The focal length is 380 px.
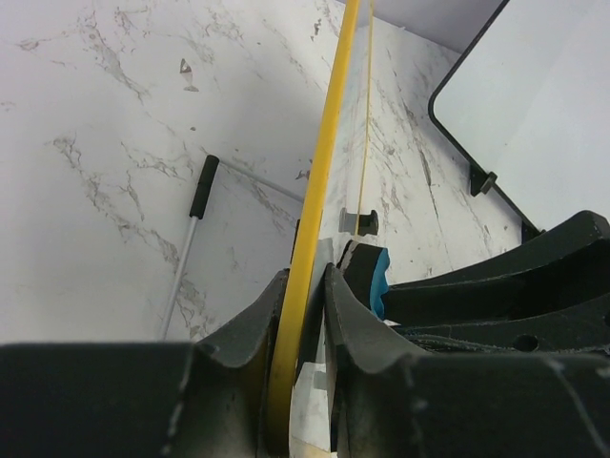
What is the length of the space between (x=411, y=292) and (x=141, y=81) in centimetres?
25.6

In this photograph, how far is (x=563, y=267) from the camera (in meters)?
0.169

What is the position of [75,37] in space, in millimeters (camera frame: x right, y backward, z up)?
(-172, -270, 141)

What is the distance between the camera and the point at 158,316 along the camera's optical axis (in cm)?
25.1

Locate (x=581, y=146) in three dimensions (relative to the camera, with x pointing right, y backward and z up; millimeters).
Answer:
(407, -554, 126)

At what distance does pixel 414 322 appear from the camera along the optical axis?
210mm

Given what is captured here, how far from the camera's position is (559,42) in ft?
1.622

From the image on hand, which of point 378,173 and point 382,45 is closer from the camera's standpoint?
point 378,173

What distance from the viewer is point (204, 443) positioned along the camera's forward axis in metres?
0.042

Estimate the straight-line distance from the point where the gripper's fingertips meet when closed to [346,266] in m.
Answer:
0.037

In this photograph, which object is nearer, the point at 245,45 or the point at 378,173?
the point at 245,45

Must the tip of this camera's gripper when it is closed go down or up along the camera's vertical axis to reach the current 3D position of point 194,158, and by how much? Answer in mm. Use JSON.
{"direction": "up", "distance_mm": 76}

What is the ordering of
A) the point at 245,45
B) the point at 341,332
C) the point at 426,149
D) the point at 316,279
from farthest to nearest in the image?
the point at 426,149 > the point at 245,45 > the point at 316,279 > the point at 341,332

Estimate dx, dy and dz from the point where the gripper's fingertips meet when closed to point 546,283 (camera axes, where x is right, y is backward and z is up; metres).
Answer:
(0.114, -0.027, -0.007)

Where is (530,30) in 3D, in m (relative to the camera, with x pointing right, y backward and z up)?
(0.284, -0.476, 0.258)

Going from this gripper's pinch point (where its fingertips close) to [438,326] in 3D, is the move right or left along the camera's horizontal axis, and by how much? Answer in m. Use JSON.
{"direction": "right", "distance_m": 0.062}

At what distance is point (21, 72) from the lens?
0.800 feet

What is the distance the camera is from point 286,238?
0.329m

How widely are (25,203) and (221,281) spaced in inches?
5.24

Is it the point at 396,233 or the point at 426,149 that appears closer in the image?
the point at 396,233

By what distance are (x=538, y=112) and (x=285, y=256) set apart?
43.1cm

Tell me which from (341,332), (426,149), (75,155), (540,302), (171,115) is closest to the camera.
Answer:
(341,332)

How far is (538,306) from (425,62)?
0.492 meters

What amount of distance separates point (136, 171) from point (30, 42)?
10.8 centimetres

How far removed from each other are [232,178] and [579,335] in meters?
0.256

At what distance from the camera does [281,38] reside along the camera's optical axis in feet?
1.307

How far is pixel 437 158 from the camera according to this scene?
0.511 meters
